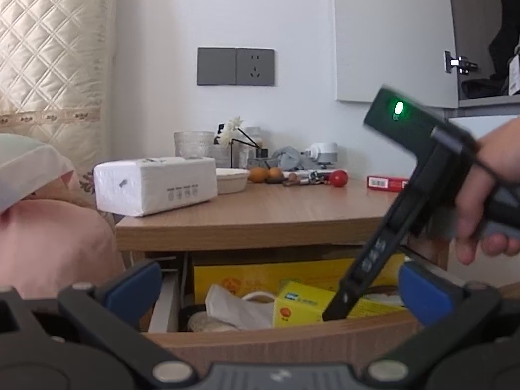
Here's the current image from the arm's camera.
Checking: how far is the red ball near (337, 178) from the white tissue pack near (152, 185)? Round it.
13 inches

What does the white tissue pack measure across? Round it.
2 inches

